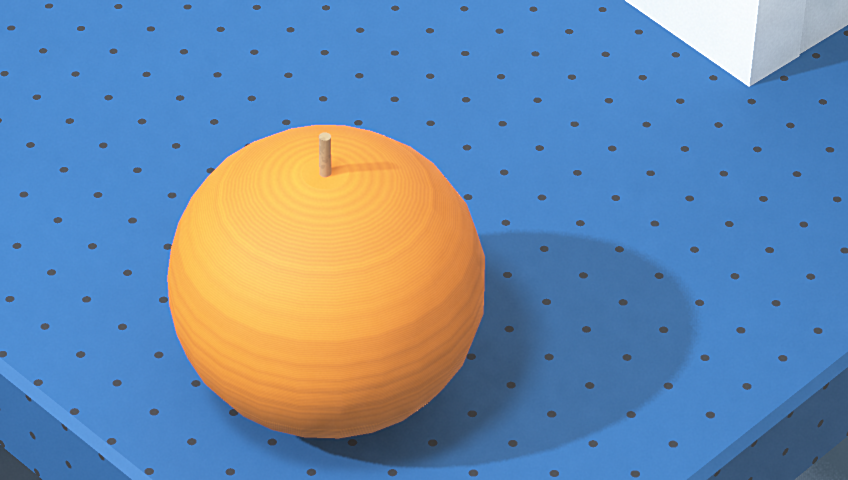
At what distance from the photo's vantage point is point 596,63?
754 mm

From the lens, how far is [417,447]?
662 millimetres

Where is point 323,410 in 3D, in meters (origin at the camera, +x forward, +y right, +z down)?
(0.633, -0.021, 0.035)

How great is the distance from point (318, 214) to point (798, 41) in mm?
176

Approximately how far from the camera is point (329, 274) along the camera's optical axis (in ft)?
2.037

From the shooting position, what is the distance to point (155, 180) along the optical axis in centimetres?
72.2

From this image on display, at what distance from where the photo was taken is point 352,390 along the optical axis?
0.629m

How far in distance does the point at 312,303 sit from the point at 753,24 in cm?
16.7

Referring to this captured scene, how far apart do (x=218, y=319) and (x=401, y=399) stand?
0.042 meters

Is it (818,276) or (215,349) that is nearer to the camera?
(215,349)

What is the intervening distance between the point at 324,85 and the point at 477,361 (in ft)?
0.327

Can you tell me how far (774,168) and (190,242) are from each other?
160mm

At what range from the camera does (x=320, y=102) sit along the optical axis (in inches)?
29.24

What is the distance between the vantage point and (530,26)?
2.508 ft

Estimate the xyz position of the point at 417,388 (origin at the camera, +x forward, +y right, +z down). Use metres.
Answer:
(0.637, -0.001, 0.031)

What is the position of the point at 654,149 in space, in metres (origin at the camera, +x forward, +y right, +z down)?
(0.732, 0.055, -0.022)

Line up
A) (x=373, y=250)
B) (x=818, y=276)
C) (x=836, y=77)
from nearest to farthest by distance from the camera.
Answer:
1. (x=373, y=250)
2. (x=818, y=276)
3. (x=836, y=77)

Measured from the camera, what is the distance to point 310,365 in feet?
2.050

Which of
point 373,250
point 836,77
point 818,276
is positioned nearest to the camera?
point 373,250

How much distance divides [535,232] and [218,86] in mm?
91

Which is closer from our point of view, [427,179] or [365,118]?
[427,179]

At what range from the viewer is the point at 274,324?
24.53 inches
